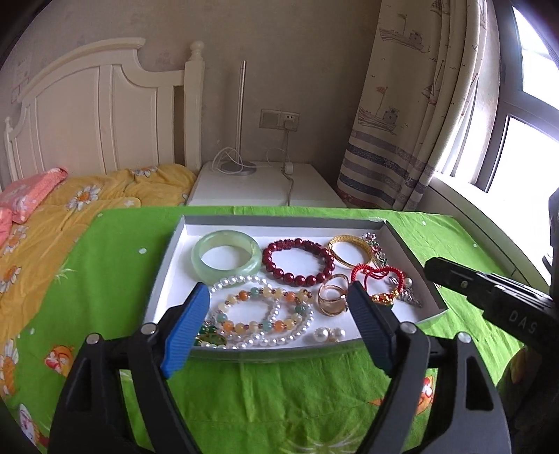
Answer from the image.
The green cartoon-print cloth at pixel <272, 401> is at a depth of 126 mm.
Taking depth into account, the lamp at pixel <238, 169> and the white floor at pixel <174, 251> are 673 mm apart.
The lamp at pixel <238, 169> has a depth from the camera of 836 mm.
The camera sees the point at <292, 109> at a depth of 867 mm.
